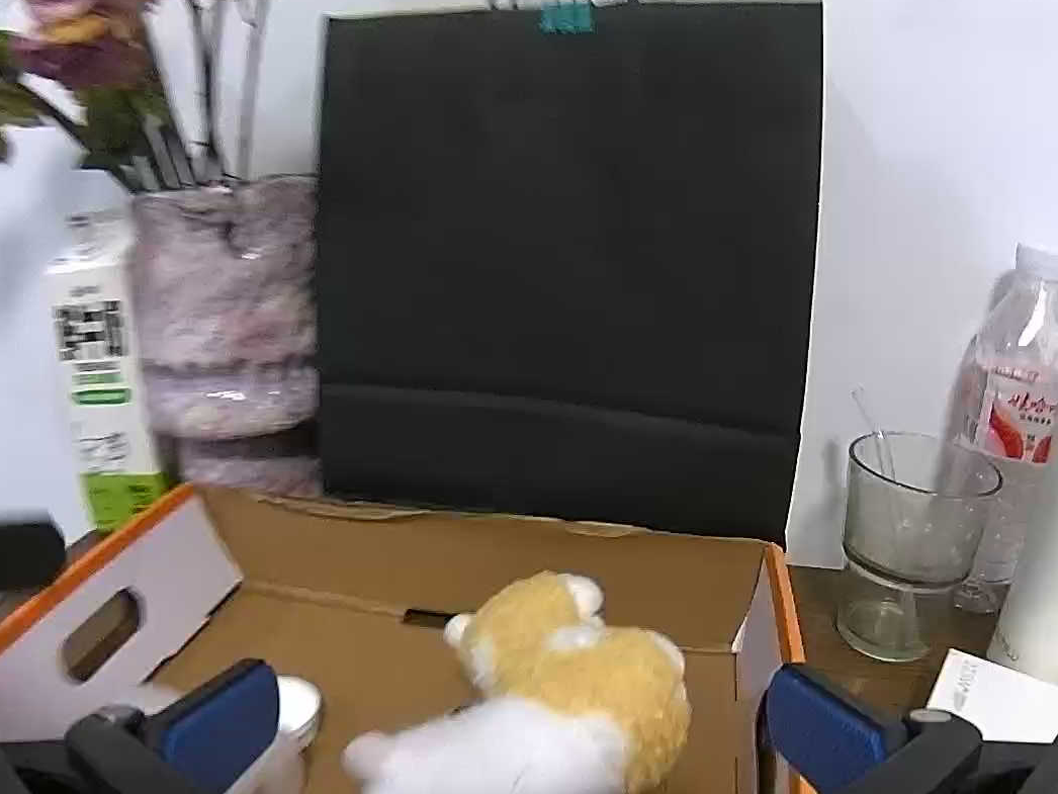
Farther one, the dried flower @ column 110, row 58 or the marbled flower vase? The marbled flower vase
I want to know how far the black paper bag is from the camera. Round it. 0.35 m
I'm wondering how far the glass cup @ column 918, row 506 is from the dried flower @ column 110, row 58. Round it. 0.45 m
